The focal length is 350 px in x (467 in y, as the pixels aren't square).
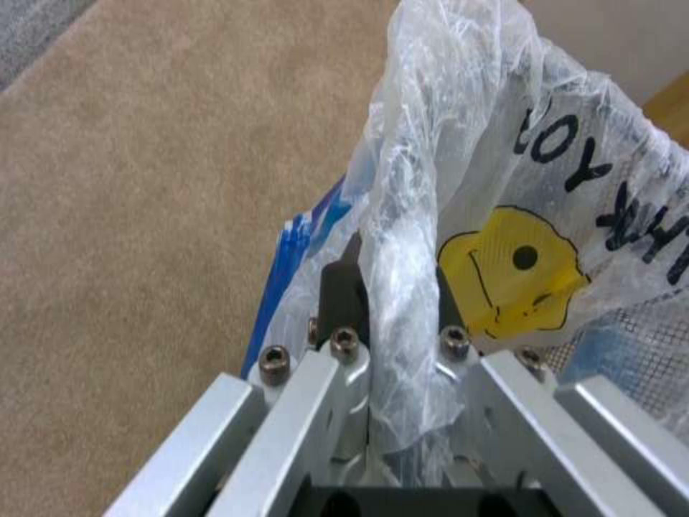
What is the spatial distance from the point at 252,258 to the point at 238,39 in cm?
32.3

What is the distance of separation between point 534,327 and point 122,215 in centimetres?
46.4

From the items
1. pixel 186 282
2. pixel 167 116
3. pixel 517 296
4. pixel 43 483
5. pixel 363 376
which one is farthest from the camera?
pixel 167 116

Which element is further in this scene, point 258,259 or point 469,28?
point 258,259

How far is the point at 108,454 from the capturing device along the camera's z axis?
36.1 centimetres

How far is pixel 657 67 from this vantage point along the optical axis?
1139mm

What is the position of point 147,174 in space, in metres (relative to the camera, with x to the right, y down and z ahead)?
(-0.266, -0.090, 0.474)

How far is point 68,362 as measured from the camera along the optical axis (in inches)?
14.59

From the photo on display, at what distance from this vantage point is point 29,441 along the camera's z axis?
1.109ft

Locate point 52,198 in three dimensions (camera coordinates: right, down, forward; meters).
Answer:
(-0.345, -0.057, 0.412)

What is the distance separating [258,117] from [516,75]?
0.507 metres

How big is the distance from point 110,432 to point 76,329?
9.4 centimetres

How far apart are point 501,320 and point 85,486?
1.324 ft

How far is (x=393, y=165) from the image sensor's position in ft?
0.366

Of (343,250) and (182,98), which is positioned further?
(182,98)

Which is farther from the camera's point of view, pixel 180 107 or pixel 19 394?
pixel 180 107

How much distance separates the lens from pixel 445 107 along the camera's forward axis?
0.427 feet

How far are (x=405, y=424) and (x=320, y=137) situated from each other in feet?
1.922

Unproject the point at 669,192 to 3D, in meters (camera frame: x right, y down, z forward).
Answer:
(0.160, -0.026, 0.171)

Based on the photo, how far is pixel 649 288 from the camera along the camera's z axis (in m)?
0.187

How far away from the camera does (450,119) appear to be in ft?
0.442

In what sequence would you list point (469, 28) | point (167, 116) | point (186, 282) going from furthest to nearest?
point (167, 116), point (186, 282), point (469, 28)

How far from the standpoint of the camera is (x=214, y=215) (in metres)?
0.499
